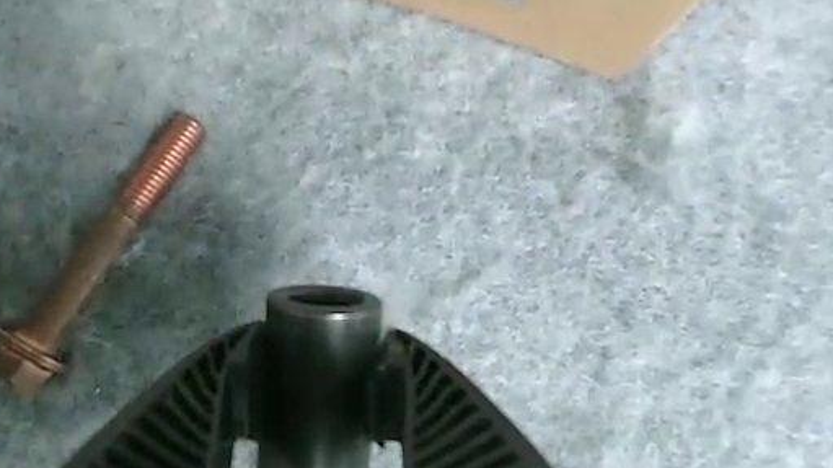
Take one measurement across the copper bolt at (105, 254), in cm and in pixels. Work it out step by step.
Real size: about 7.3 cm
Edges: (5, 380), (204, 132)
Size in pixels = sqrt((204 - 5)^2 + (380 - 132)^2) = 318 px
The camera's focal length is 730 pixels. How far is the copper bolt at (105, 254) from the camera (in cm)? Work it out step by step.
Distance = focal length * real size / size in pixels = 730 * 7.3 / 318 = 16.8 cm
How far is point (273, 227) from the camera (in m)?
0.182
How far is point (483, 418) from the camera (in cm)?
10.0
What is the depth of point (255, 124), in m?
0.189
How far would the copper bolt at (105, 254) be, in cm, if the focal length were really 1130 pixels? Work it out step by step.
Distance = focal length * real size / size in pixels = 1130 * 7.3 / 318 = 25.9 cm
